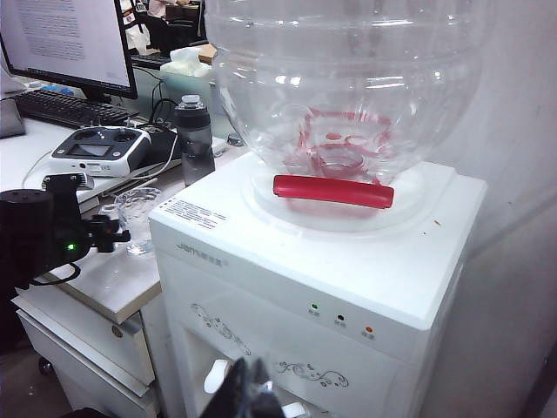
Order the spot at (140, 321) and the spot at (311, 46) by distance to the camera: which is closest? Return JSON. Answer: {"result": "spot at (311, 46)"}
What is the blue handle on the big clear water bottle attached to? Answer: The handle is red, not blue; it's attached to the bottle
So how far away from us is the spot at (102, 141) in this picture in millimeters? Return JSON. Answer: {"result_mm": 834}
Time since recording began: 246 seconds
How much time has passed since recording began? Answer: 246 seconds have passed since recording began.
Which of the controller @ (101, 151) and the spot at (479, 286) is at the greater distance from the camera? Return JSON. Answer: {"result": "controller @ (101, 151)"}
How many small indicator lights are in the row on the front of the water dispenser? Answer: Three
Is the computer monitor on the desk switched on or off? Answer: Switched on
